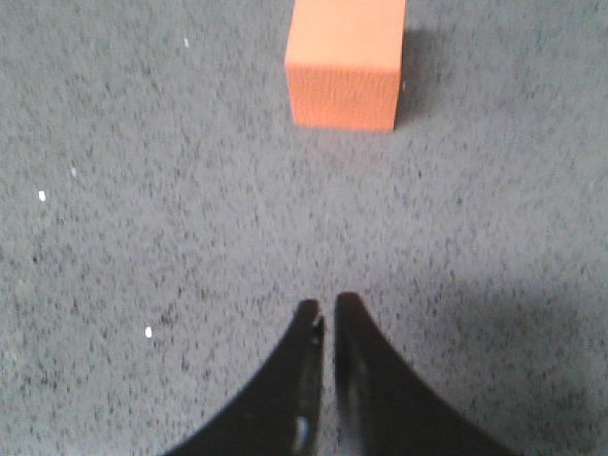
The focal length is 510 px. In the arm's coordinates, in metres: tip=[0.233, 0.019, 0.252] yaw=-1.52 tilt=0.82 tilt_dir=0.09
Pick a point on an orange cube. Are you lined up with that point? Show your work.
Orange cube: at (342, 62)
Going straight down, the gripper lands at: (351, 395)
Offset right in the image ≈ 0.002 m
Offset up in the image ≈ 0.150 m
Image right, in the arm's axes = (cos(yaw), sin(yaw)) = (cos(-1.52), sin(-1.52)) = (0.051, -0.999)
Image up, in the arm's axes = (-sin(yaw), cos(yaw)) = (0.999, 0.051)
Move = offset right · image right + offset up · image up = 0.002 · (0.051, -0.999) + 0.150 · (0.999, 0.051) = (0.150, 0.006) m
Target = tip + move = (0.233, 0.019) + (0.150, 0.006) = (0.383, 0.025) m
Length of the move = √(0.150² + 0.006²) = 0.150 m
Lined up (within 0.02 m)? 0.150 ≥ 0.02, so no
